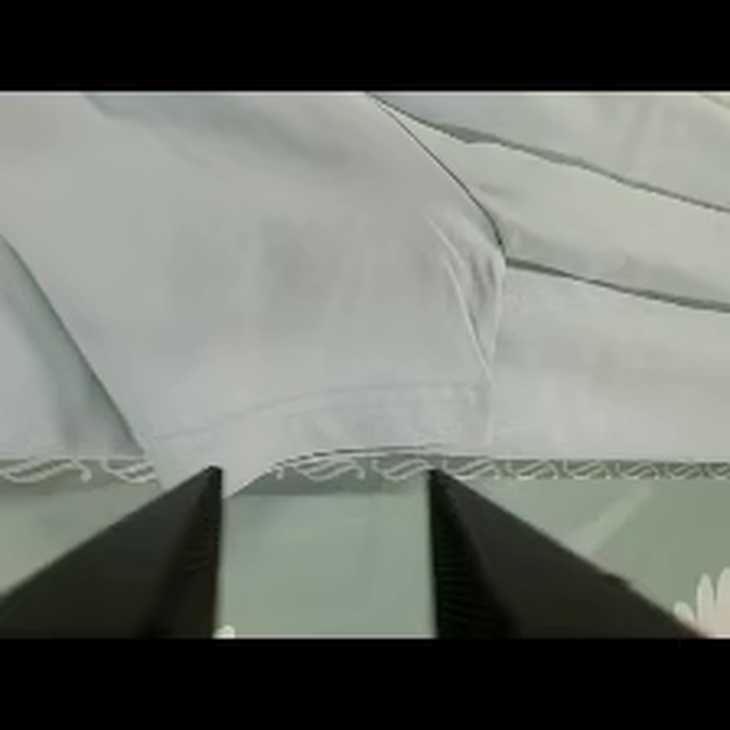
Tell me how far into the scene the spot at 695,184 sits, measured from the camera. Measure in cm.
38.3 cm
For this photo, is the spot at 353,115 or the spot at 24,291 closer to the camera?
The spot at 24,291
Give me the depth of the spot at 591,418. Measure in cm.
35.9 cm
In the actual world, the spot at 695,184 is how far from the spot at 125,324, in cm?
28.7 cm
